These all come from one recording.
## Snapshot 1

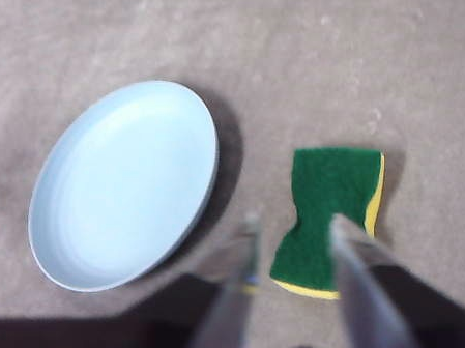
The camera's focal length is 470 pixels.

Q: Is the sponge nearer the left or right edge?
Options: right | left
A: right
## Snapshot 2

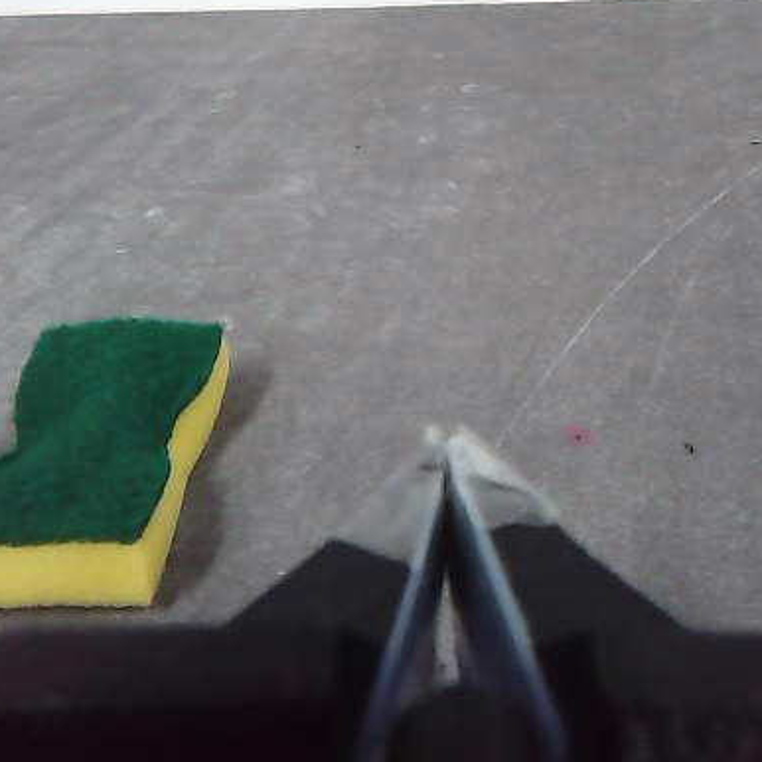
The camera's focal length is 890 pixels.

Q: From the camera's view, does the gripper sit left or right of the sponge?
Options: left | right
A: right
